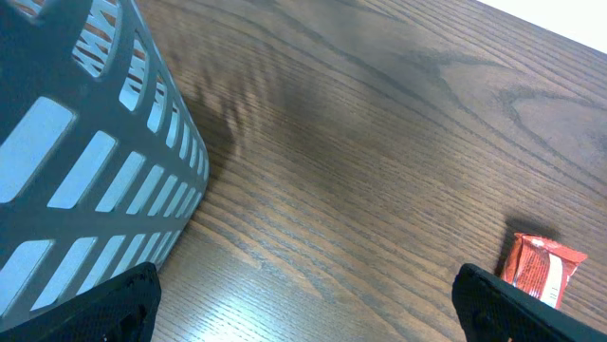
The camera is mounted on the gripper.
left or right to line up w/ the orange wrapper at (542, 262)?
From what I can see, right.
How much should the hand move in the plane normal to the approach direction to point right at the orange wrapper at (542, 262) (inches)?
It's 7.5 inches to the right and 3.9 inches down.
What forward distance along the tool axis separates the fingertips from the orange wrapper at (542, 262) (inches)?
Around 4.6 inches to go.
